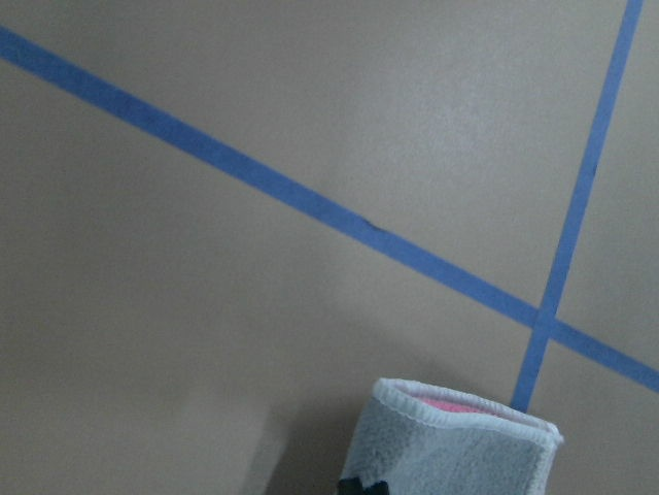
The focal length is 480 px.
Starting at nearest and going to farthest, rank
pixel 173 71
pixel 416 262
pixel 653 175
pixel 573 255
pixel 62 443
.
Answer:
pixel 62 443
pixel 173 71
pixel 416 262
pixel 573 255
pixel 653 175

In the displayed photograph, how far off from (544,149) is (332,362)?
149 millimetres

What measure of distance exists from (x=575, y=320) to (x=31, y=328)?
23.4cm

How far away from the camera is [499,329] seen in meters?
0.220

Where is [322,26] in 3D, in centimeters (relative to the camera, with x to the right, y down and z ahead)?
(-0.3, -9.6, 20.7)

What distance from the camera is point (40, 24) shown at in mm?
172

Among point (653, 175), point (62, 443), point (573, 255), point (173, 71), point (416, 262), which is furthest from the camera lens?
point (653, 175)

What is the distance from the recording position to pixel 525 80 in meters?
0.238

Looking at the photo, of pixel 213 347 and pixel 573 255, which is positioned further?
pixel 573 255

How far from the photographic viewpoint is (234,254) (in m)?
0.187

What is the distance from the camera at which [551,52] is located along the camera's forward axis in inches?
9.61

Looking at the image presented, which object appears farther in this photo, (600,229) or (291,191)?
(600,229)

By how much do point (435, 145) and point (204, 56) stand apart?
106 mm

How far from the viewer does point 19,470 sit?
15.9 cm

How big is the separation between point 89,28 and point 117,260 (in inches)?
3.43

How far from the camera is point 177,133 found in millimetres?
184

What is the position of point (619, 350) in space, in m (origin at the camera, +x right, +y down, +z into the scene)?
(0.147, 0.051, 0.241)

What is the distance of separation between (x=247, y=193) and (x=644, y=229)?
0.690 ft

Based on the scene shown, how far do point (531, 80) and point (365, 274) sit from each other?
5.24 inches

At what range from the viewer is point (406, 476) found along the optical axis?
169 mm

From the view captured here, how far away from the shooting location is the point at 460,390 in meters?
0.211

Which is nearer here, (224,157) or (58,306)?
(58,306)

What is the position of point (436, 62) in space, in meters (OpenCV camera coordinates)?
(0.050, -0.087, 0.223)
